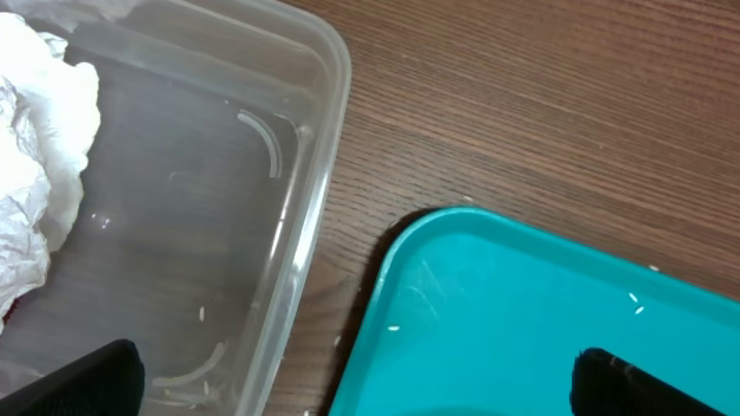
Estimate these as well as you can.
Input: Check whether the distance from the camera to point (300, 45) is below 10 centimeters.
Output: No
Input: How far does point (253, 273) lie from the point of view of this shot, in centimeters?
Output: Roughly 23.9 centimeters
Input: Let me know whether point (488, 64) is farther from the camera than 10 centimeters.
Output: Yes
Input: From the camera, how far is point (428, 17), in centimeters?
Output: Roughly 27.0 centimeters
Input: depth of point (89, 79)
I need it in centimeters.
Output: Roughly 20.7 centimeters
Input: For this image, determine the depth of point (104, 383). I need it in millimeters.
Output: Roughly 80 millimeters
